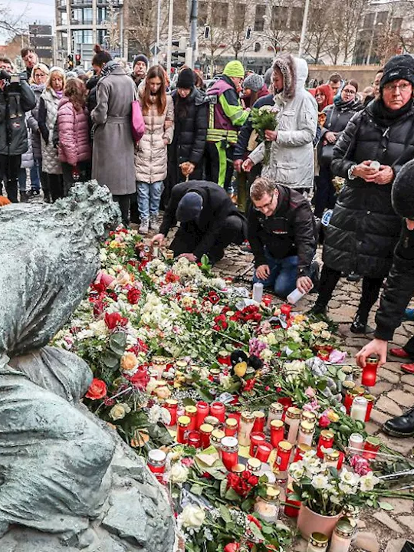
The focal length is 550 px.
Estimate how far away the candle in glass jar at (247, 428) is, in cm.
303.3
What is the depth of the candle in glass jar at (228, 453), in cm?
258.0
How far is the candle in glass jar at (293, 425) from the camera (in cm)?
302.0
